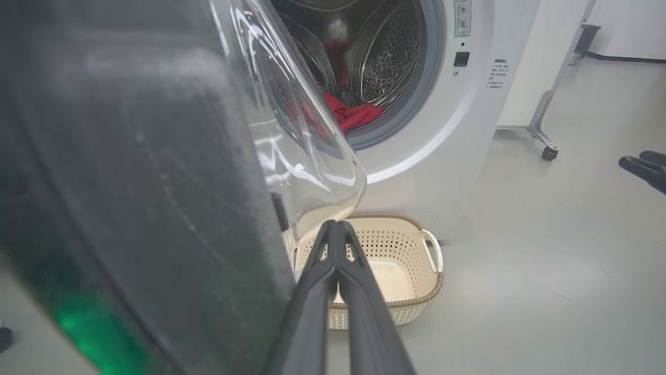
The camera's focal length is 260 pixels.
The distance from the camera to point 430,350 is 51.1 cm.
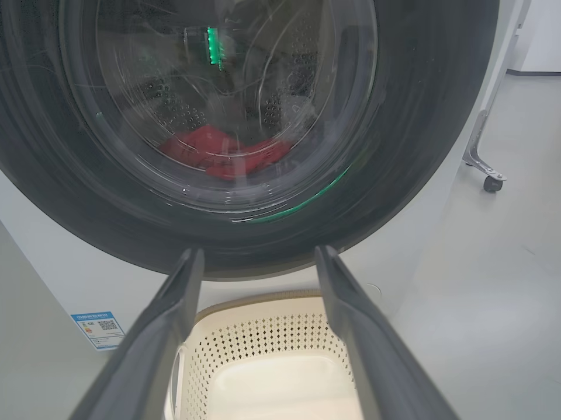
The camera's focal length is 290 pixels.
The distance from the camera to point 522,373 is 55.7 cm.
